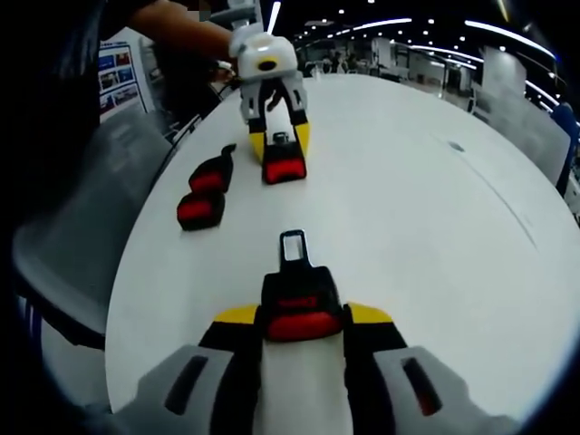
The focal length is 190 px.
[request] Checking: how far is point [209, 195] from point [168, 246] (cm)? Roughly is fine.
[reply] 8 centimeters.
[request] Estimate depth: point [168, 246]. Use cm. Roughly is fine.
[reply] 18 centimeters.
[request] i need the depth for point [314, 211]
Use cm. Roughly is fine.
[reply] 19 centimeters.
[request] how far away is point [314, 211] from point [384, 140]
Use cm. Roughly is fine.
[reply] 21 centimeters.
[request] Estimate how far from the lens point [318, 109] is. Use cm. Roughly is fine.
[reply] 44 centimeters.
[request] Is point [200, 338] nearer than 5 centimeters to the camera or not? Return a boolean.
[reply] False
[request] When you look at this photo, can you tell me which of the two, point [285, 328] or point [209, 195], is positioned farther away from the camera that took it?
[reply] Point [209, 195].
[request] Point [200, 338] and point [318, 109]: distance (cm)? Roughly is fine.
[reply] 52 centimeters.
